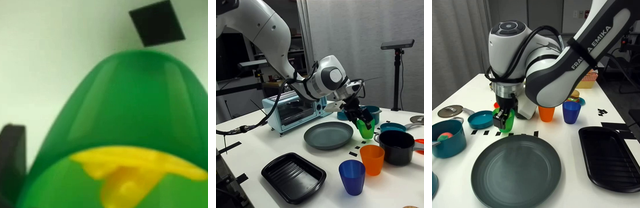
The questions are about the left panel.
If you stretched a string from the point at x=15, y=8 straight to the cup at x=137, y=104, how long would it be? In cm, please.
approx. 8.8cm
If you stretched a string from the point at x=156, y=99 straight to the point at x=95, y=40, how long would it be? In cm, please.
approx. 6.6cm
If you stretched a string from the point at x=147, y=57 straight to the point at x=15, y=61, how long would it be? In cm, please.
approx. 7.1cm
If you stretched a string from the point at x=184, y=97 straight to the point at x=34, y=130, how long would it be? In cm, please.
approx. 11.3cm
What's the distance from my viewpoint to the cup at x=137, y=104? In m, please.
approx. 0.170m
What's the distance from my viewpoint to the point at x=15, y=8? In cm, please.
approx. 22.6cm
